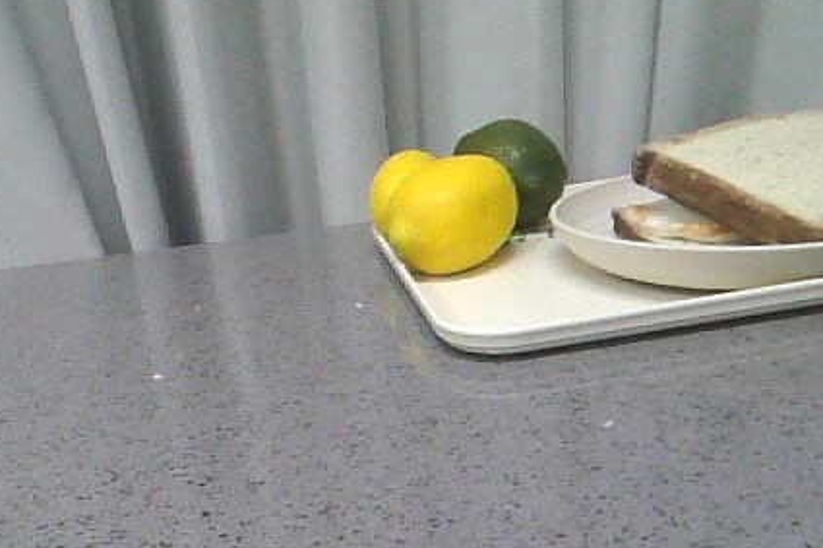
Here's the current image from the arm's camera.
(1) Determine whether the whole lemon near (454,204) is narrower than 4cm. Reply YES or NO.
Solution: NO.
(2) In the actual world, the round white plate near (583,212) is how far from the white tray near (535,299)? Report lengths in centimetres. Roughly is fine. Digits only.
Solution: 10
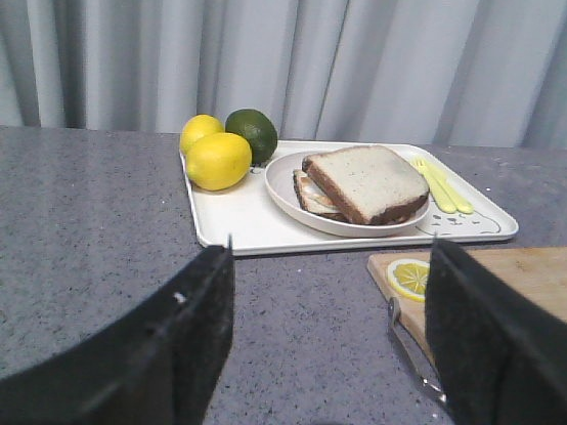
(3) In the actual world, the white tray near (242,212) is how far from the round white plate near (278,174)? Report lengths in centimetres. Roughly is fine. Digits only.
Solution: 9
